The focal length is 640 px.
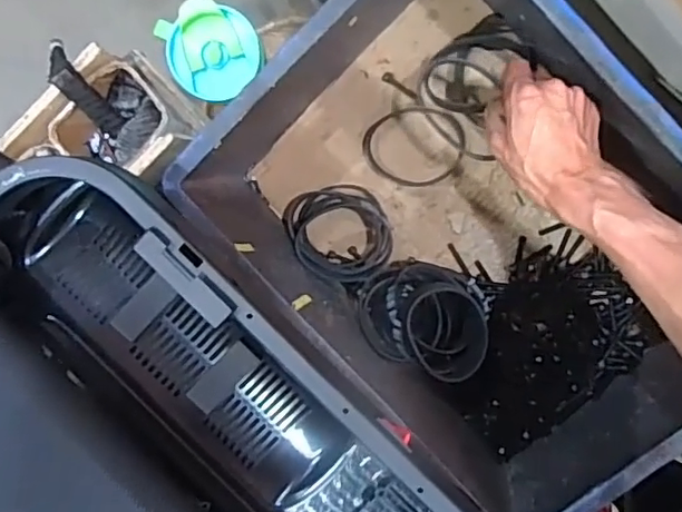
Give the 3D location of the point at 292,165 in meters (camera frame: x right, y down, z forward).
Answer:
(-0.054, -0.101, 0.719)

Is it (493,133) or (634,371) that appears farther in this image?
(634,371)

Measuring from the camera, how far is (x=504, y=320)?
0.702 metres

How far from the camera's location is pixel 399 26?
67.1 centimetres

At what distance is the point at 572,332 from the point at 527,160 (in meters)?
0.242

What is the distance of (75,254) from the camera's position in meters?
0.439

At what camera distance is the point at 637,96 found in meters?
0.497

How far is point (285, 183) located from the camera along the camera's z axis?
2.371ft

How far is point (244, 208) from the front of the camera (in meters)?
0.656

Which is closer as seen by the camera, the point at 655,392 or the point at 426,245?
the point at 655,392

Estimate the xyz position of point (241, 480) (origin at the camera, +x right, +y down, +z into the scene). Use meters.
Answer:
(-0.068, 0.154, 0.441)

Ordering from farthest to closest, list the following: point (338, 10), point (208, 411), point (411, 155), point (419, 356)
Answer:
point (411, 155)
point (419, 356)
point (338, 10)
point (208, 411)

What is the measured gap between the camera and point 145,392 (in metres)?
0.440

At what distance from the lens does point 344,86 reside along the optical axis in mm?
690

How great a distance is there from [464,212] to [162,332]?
14.66 inches

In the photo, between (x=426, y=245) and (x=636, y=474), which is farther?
(x=426, y=245)

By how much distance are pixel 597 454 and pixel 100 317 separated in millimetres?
458

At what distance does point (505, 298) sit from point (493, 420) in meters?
0.132

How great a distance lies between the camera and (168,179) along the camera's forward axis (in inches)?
22.73

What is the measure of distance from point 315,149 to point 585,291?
0.327 metres

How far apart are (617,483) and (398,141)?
0.389 m

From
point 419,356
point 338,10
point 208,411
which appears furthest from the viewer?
point 419,356

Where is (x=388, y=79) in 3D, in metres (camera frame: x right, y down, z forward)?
(0.050, -0.186, 0.679)
